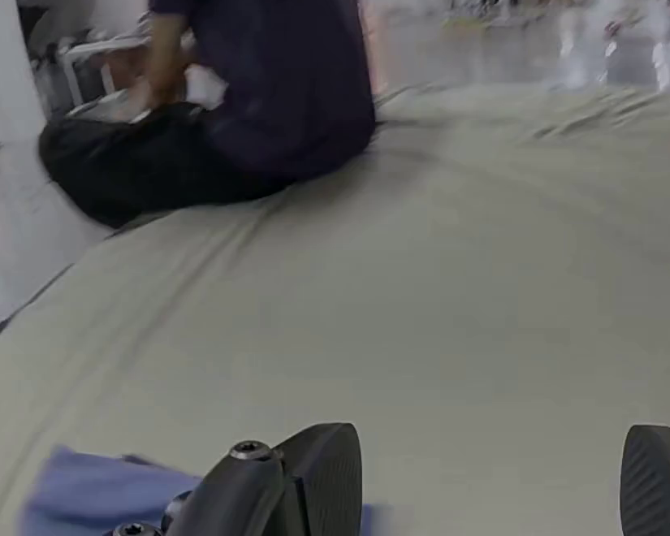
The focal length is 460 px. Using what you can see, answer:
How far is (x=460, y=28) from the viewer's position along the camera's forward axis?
15.724 feet

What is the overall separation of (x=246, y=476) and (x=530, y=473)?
0.223 meters

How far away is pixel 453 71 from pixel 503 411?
3417 millimetres

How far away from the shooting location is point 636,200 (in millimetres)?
441

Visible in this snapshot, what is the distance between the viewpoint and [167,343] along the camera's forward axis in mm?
450

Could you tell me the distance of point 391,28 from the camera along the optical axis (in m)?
5.581

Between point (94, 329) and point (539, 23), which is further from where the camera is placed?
point (539, 23)

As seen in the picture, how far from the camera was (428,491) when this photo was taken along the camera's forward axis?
259 millimetres

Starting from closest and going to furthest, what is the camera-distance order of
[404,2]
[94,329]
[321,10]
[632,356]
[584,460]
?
1. [584,460]
2. [632,356]
3. [94,329]
4. [321,10]
5. [404,2]

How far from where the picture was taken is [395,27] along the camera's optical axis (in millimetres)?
5539

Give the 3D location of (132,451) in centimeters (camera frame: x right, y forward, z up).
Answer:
(-17.0, 34.4, -14.4)

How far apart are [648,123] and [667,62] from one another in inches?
118.23

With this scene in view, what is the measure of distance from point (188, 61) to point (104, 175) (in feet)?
0.753

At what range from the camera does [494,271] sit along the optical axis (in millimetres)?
410

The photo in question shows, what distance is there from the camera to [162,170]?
71.2 cm

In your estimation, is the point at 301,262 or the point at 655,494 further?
the point at 301,262

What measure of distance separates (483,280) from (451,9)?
6.753 m

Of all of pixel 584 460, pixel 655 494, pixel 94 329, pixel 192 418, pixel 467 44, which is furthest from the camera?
pixel 467 44

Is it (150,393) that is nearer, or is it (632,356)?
(632,356)

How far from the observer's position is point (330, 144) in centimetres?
69.8

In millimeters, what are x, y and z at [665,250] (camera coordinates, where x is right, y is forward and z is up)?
(311, 362, 12)

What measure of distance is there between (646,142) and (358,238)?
0.453 m

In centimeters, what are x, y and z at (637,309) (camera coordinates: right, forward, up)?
(24.1, 31.8, -3.8)
